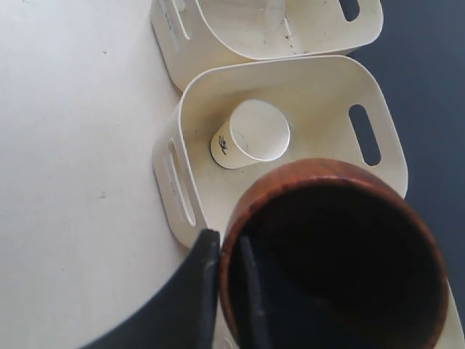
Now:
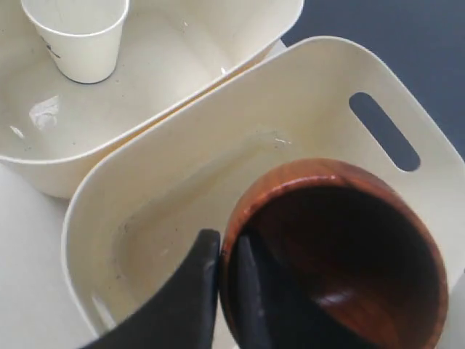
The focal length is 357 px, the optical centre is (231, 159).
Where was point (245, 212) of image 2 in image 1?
moved
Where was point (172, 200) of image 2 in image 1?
hidden
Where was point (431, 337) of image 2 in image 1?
on the gripper
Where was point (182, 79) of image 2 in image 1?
hidden
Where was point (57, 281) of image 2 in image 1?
hidden
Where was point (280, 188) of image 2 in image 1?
moved
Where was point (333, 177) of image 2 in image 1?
moved
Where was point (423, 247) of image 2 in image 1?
on the gripper
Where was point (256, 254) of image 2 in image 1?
on the gripper
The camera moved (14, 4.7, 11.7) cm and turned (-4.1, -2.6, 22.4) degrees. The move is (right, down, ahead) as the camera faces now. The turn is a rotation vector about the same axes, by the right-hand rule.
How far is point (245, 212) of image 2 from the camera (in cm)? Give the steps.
Same point in image 1: it moved, so can't triangulate
Depth ≈ 10.6 cm
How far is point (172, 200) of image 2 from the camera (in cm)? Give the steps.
Same point in image 1: hidden, so can't triangulate
Depth ≈ 31.8 cm
